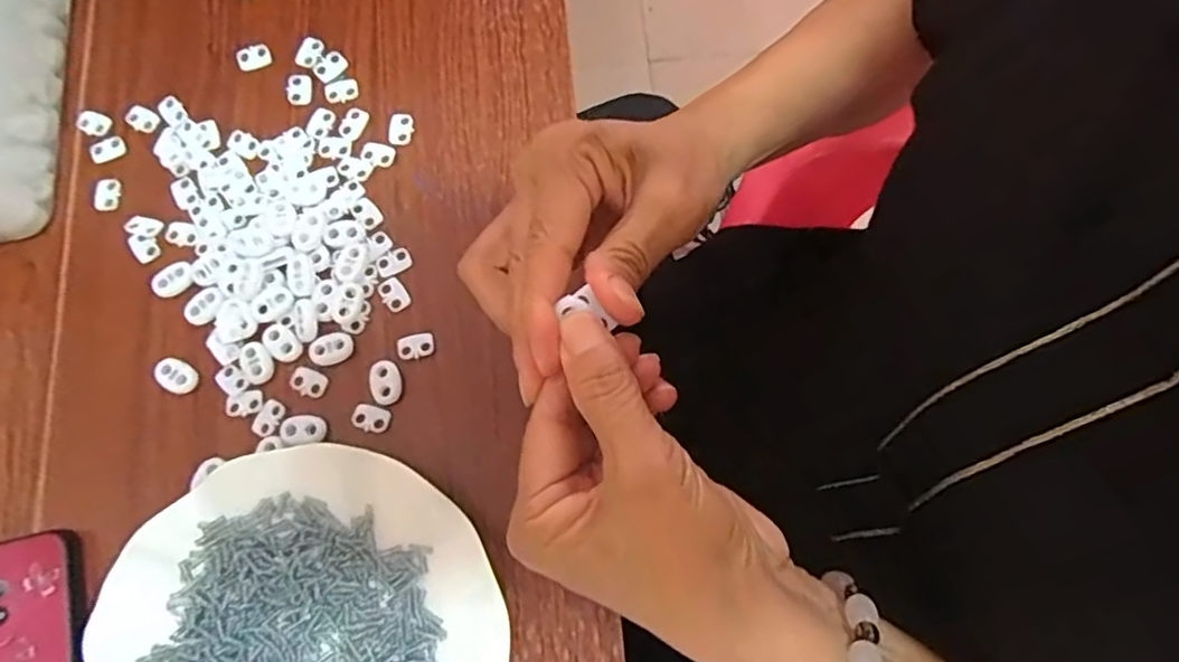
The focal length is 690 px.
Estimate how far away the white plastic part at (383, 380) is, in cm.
35.7
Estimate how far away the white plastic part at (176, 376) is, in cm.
36.3
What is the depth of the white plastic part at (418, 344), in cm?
36.1
